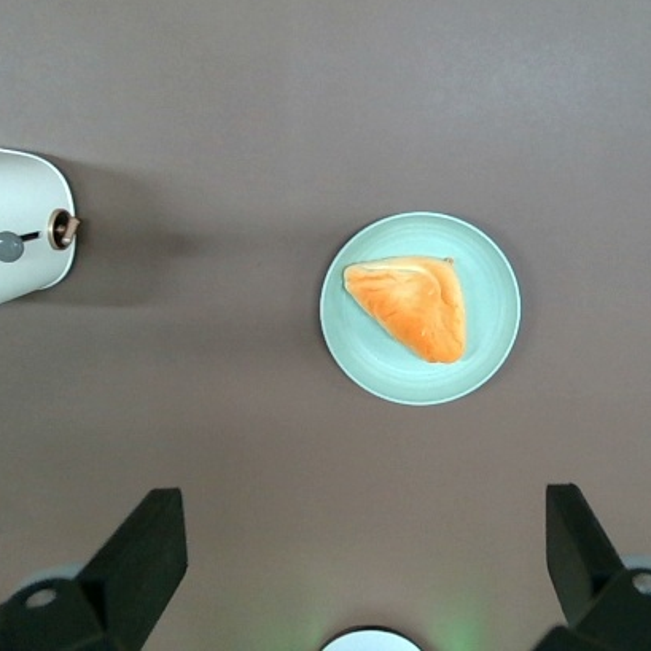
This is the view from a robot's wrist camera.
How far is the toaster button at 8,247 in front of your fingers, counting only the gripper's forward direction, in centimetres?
32.0
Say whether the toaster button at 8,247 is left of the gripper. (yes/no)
Yes.
